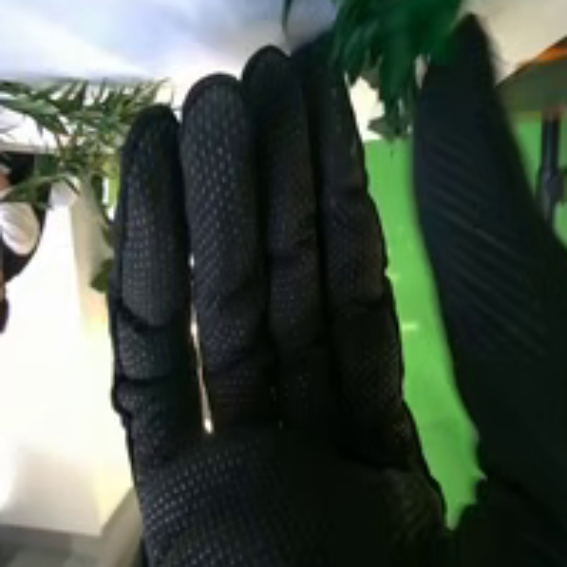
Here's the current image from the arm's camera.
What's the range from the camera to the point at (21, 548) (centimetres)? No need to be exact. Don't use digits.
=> three hundred seventeen centimetres
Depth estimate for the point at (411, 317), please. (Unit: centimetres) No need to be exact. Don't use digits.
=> one hundred twenty-nine centimetres
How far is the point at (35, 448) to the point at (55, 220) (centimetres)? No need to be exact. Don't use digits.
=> one hundred twenty-five centimetres
